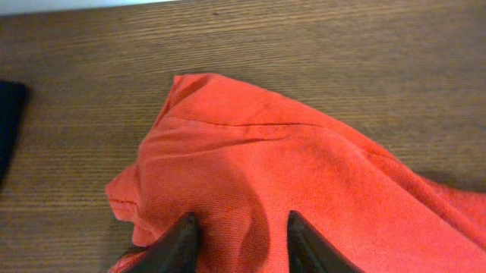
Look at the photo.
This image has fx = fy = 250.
[INFO] Vertical direction from the gripper axis to the black garment at (12, 90) in wrist view: up
[INFO] left or right from the jaws to the black garment at (12, 90): left
[INFO] the black garment at (12, 90) offset from the jaw tips along pointing direction: 97 mm
